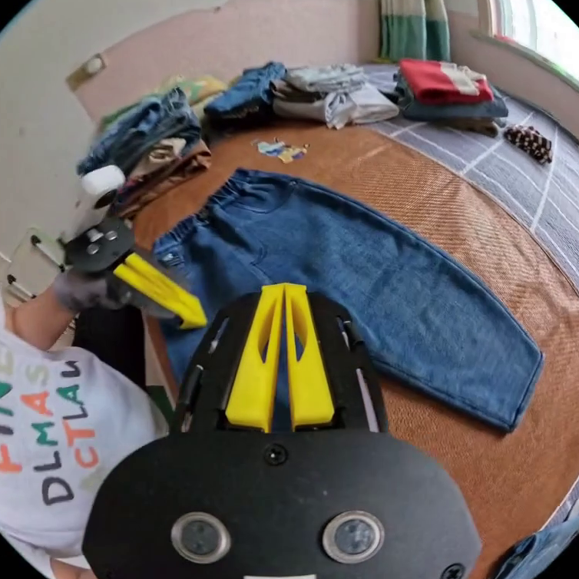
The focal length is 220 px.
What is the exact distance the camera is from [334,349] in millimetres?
81

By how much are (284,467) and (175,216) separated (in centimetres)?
54.8

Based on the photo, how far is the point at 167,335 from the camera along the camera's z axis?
31.2cm

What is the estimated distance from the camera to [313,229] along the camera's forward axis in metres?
0.344

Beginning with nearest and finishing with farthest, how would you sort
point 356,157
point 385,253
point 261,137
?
point 385,253 → point 356,157 → point 261,137

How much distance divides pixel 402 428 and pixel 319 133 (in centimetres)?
68.9

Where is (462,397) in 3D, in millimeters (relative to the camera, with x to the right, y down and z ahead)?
(223, 139, 204)

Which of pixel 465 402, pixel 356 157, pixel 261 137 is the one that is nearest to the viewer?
pixel 465 402

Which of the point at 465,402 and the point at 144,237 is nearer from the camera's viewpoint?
the point at 465,402

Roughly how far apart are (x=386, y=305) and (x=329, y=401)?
0.239 m

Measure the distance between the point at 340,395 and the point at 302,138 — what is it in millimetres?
642

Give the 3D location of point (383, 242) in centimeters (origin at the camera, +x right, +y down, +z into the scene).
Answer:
(14.7, -7.4, 31.6)

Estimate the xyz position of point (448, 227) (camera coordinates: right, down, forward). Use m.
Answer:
(0.288, -0.113, 0.320)

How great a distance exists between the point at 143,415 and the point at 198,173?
2.063 feet

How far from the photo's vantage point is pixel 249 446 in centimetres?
4.6

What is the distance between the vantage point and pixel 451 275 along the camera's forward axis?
0.273m

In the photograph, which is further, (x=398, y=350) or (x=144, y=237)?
(x=144, y=237)

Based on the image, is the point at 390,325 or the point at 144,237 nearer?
the point at 390,325

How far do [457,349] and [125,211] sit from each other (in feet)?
2.783

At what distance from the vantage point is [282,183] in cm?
39.5

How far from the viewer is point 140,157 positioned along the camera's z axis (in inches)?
17.72

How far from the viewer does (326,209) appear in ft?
1.175

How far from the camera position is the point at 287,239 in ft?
1.131
